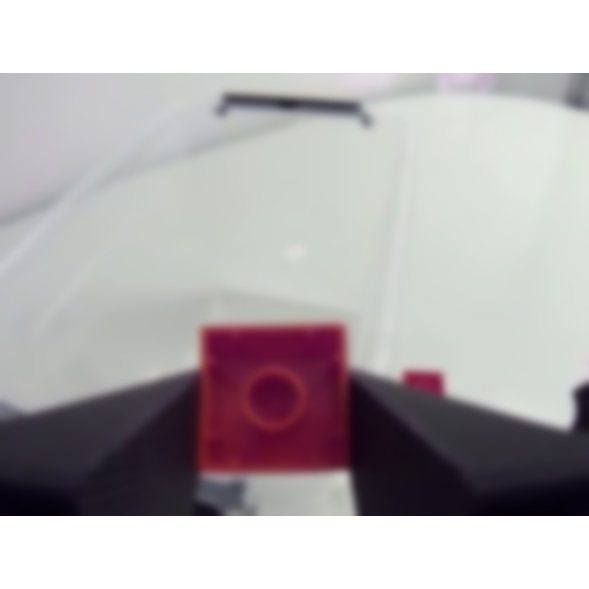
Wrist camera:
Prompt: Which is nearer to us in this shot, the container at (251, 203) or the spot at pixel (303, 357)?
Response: The spot at pixel (303, 357).

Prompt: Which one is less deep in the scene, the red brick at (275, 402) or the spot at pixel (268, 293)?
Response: The red brick at (275, 402).

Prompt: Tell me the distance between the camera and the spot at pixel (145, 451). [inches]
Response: About 2.5 inches.

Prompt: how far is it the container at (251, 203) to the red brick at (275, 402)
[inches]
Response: About 12.0 inches.

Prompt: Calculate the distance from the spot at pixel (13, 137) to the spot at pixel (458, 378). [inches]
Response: About 22.0 inches.

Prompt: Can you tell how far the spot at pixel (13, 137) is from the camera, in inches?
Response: About 19.7 inches.

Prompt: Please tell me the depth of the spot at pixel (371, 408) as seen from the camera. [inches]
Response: About 3.3 inches.

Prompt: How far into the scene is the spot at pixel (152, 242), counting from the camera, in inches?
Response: About 12.9 inches.

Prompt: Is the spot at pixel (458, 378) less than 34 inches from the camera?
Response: Yes.

